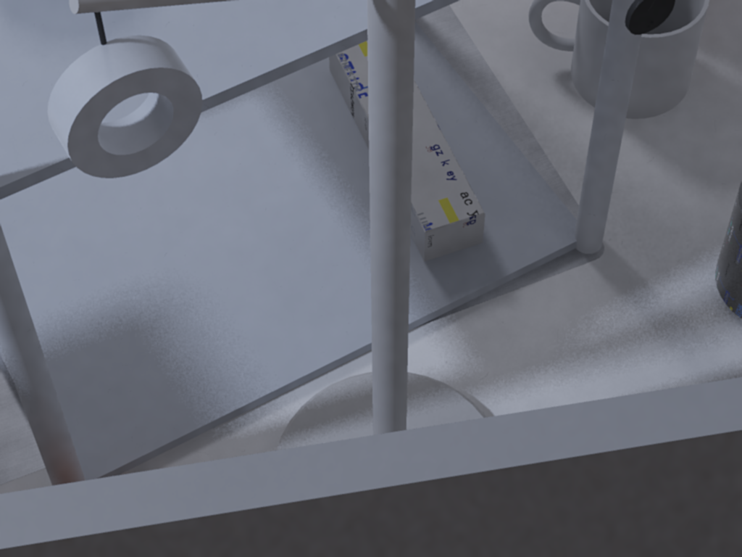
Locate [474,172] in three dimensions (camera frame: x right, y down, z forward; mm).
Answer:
(76, -77, 1169)

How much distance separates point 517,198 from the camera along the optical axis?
3.792 feet

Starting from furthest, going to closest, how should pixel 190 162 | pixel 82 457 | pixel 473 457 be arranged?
pixel 190 162, pixel 82 457, pixel 473 457

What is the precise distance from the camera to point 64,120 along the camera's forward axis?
0.608m

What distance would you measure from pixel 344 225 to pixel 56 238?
20.4cm

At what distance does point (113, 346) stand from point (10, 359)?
0.694 feet

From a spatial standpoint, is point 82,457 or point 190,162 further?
point 190,162

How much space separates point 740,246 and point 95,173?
55.0 cm

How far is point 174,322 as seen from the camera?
1098 mm

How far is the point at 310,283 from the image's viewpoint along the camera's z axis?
111.5cm

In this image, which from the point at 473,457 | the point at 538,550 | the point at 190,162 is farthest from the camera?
the point at 190,162

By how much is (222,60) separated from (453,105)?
1.331ft

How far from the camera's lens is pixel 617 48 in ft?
3.169

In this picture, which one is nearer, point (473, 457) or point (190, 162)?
point (473, 457)

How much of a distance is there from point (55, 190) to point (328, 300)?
0.221m

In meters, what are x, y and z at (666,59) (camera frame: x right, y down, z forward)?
(0.212, -0.158, 1.157)

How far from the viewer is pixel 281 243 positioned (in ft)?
3.724

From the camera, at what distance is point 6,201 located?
3.798 feet

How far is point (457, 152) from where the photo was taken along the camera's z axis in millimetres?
1180

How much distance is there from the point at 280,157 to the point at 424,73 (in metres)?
0.134

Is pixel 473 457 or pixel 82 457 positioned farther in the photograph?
pixel 82 457

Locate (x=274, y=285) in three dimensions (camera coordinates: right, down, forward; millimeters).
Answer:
(-67, 5, 1115)

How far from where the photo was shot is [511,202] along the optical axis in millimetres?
1154
